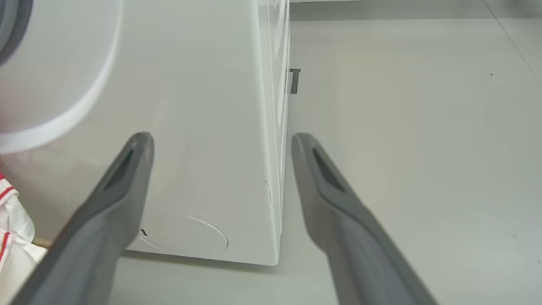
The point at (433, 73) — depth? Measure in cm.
68.8 centimetres

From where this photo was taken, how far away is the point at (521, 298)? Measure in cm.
42.2 centimetres

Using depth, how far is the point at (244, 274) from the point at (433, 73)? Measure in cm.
50.3 centimetres

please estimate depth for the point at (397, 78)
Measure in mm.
679 millimetres

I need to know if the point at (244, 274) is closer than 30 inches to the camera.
Yes

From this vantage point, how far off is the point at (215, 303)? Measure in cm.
40.8 centimetres

